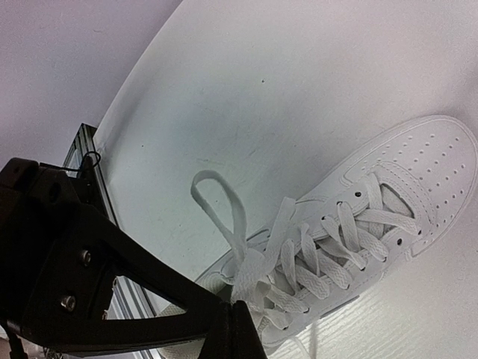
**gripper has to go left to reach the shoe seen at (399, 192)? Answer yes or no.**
No.

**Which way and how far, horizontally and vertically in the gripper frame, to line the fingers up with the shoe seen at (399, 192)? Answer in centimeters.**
9.4 right; 2.4 up

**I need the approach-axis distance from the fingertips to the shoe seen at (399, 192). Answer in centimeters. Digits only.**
5.0

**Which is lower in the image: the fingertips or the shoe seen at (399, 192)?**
The fingertips.

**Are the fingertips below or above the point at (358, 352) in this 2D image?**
Above.

